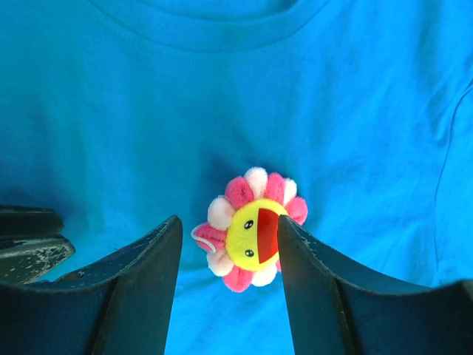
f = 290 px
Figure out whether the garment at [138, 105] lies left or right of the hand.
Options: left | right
left

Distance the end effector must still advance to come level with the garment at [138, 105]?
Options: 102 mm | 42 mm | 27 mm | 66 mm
42 mm

